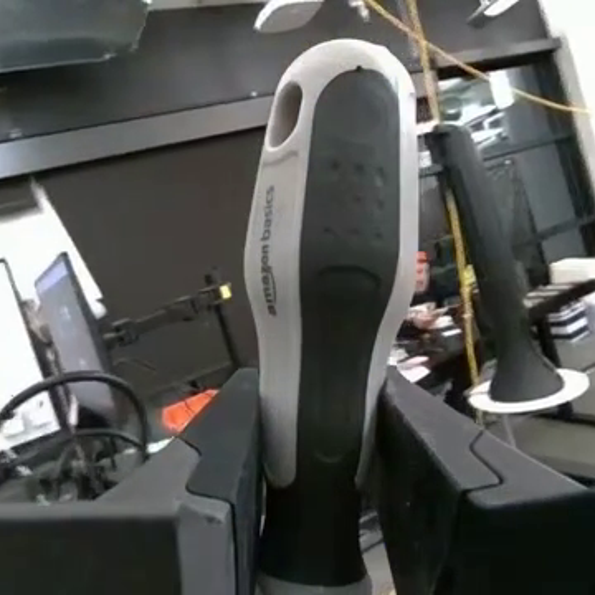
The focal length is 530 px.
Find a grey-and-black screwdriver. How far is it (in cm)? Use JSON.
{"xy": [331, 265], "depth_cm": 8.5}
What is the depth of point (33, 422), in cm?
255.6
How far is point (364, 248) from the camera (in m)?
0.084
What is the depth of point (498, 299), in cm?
185.0
